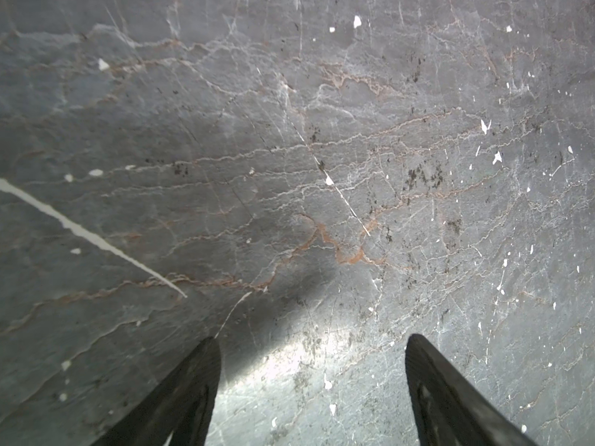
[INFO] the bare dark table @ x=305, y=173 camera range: 11.3 cm
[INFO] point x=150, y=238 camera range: 9.4 cm
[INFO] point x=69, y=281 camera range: 8.6 cm
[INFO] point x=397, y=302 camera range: 13.6 cm
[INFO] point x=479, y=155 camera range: 15.8 cm
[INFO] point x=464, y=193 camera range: 15.3 cm
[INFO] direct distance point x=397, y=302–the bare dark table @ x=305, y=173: 8.4 cm
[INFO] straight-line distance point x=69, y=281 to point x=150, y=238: 2.5 cm
